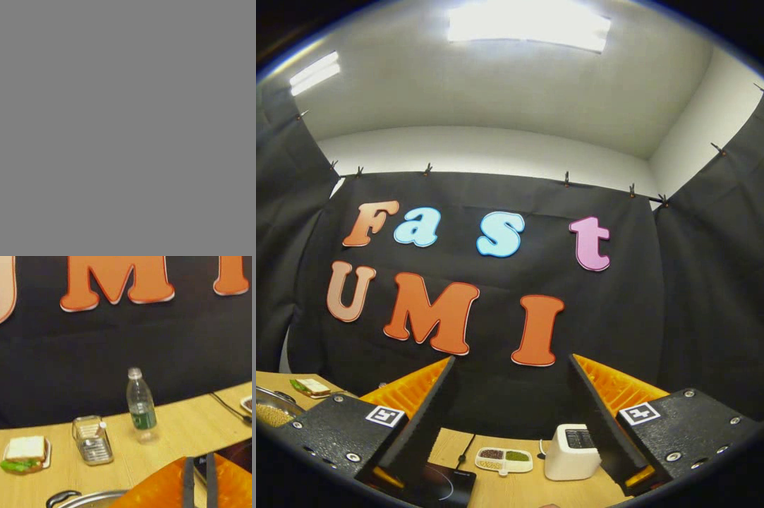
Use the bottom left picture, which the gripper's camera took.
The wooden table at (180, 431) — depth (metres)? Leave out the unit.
0.611
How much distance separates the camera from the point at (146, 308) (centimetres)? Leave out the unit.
74.7
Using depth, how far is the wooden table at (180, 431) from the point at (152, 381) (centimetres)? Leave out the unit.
28.3
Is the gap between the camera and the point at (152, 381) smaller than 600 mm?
no
